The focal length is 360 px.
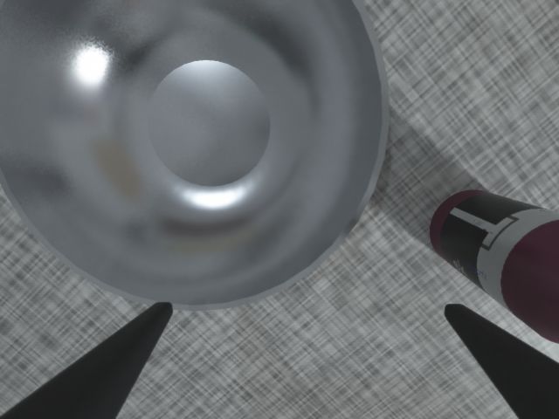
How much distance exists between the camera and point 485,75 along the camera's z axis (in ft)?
0.637

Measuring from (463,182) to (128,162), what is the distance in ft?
0.629

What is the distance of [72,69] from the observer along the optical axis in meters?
0.175

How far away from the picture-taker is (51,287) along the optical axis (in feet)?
0.734

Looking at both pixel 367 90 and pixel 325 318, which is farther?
pixel 325 318

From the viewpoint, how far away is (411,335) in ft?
0.747

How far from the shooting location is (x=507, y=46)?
0.191 m

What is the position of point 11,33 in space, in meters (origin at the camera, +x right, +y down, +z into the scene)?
(-0.112, -0.073, 0.148)

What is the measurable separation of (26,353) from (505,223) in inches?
11.40

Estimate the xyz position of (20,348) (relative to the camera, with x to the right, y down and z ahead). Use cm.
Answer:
(-17.0, 9.1, 23.3)

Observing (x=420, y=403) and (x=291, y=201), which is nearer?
(x=291, y=201)

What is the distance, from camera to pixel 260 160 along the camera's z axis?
201 millimetres

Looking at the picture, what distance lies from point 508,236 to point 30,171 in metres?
0.213

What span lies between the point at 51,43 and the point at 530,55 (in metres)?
0.242

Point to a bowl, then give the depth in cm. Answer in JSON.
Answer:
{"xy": [190, 139], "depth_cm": 19.9}

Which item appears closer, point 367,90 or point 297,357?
point 367,90

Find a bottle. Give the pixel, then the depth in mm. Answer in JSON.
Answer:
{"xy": [504, 253], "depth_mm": 143}

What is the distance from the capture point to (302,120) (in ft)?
0.628

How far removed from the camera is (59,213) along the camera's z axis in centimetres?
17.2
